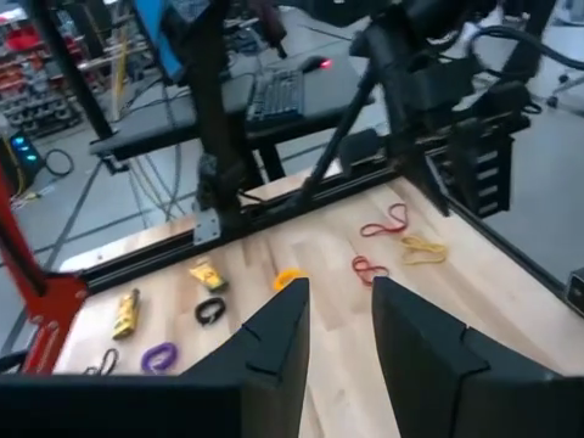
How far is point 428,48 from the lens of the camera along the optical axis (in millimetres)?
366

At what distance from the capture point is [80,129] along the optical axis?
585.2 centimetres

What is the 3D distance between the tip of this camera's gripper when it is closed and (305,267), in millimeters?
543

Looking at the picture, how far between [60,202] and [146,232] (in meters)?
3.63

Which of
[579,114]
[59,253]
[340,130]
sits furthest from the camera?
[59,253]

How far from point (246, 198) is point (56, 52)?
2.020 feet

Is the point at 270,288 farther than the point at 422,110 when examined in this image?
Yes

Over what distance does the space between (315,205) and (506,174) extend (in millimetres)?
427

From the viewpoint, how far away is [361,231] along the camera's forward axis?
0.68 m

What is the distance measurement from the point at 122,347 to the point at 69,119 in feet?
20.56

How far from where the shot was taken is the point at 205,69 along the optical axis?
0.57 m

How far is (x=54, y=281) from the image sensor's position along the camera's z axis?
349mm

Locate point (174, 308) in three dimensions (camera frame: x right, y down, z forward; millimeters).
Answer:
(-195, 149, 662)

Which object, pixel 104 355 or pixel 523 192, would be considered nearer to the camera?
pixel 104 355

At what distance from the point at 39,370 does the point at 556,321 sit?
0.55 metres

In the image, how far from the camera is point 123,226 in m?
3.13

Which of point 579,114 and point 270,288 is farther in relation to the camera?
point 579,114

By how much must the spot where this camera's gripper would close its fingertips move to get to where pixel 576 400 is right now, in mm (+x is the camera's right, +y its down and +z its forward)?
(13, -2, -72)

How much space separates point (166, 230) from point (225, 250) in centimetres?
18.6

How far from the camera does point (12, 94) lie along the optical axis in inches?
217.65

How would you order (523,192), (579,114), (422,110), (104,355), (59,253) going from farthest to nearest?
1. (59,253)
2. (579,114)
3. (523,192)
4. (104,355)
5. (422,110)

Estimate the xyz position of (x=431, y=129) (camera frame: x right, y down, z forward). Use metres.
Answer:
(0.131, -0.084, 0.366)

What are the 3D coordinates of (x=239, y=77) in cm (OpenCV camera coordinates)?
(-17.3, -46.8, 131.1)

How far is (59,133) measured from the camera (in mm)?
5868

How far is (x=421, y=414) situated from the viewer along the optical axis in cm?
7.2

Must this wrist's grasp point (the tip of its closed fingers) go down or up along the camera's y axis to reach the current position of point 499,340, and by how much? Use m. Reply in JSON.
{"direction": "down", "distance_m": 0.119}

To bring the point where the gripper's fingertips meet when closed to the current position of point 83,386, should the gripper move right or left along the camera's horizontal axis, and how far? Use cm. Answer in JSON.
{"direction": "left", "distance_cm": 3.2}
